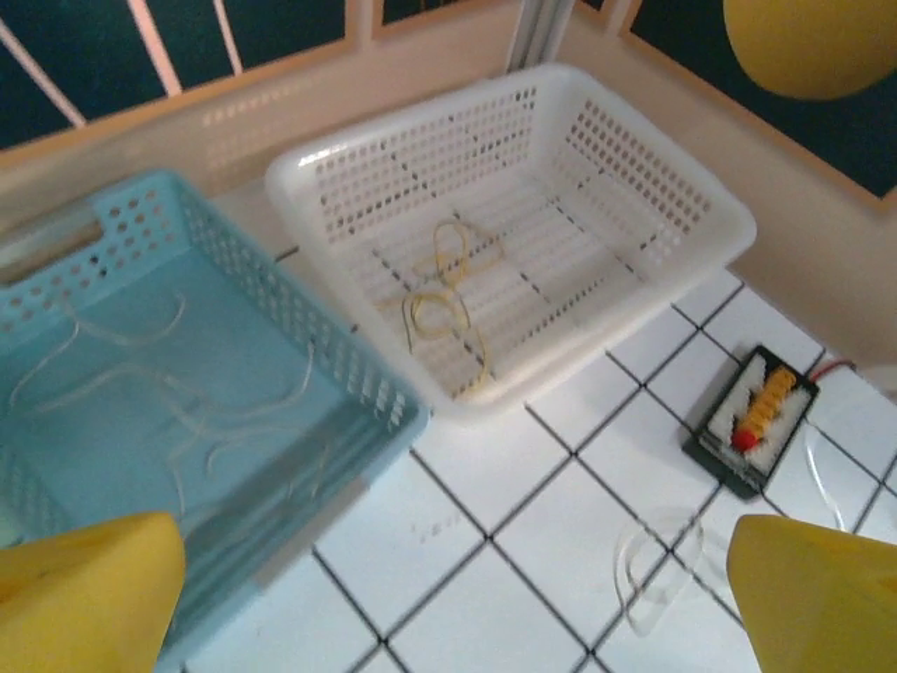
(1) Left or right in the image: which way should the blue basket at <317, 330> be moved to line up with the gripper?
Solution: Right.
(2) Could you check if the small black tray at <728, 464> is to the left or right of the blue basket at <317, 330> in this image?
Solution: Right.
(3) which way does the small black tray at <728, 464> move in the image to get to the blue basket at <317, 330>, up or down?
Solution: Up.
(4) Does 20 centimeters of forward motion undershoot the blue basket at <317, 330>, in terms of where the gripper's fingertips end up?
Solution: Yes.
